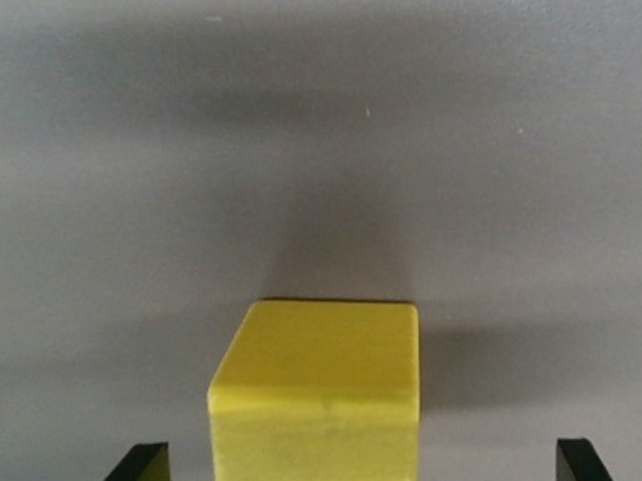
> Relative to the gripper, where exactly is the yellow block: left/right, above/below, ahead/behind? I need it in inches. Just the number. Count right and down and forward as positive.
(-0.4, -0.9, -0.5)
